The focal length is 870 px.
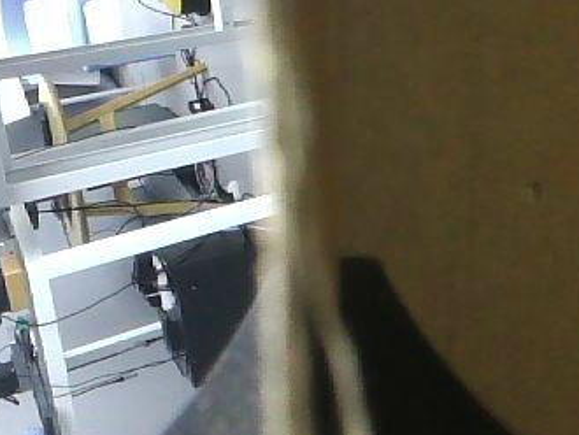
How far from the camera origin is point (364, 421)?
0.08 metres

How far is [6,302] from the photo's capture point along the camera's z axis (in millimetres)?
2224

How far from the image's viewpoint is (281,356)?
3.65 inches

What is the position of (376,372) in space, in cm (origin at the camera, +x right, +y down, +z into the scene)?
(0.9, 1.5, 8.9)

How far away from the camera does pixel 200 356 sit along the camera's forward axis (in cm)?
258.1

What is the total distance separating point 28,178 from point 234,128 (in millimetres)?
601

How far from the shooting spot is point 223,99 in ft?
12.51

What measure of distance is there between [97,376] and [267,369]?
9.808 ft

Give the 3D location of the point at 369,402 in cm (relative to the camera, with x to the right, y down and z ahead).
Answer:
(0.8, 1.7, 8.5)

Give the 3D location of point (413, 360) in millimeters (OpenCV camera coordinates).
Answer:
(13, 14, 91)

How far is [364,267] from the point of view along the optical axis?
0.12m

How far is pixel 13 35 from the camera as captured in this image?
12.281 ft

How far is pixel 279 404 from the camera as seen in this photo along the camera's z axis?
85 millimetres

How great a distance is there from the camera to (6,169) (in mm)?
2058
